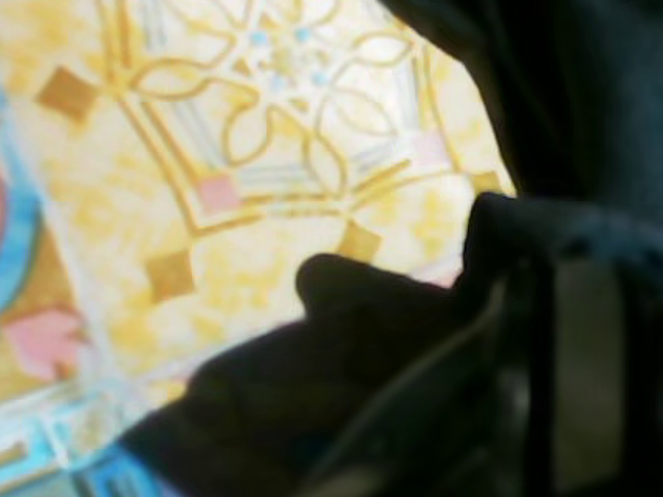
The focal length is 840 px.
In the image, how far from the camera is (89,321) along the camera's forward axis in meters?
0.149

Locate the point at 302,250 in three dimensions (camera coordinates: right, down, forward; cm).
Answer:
(-0.4, 0.1, 16.1)

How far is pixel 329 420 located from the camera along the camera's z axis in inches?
6.12

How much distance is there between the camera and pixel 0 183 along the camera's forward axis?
0.150 metres

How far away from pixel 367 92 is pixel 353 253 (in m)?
0.032

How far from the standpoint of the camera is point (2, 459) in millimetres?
141

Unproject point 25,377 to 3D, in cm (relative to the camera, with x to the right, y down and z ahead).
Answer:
(-4.4, 2.0, 14.5)

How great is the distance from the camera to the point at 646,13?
163mm

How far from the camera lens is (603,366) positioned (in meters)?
0.089

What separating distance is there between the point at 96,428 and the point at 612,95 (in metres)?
0.106

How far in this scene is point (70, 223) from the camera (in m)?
0.152

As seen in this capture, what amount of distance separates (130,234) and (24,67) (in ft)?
0.097

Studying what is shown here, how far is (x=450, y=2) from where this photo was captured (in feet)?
0.574

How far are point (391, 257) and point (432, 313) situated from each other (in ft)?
0.043

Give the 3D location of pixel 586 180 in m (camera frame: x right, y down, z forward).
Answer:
(0.049, -0.014, 0.161)

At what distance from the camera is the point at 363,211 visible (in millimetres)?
166
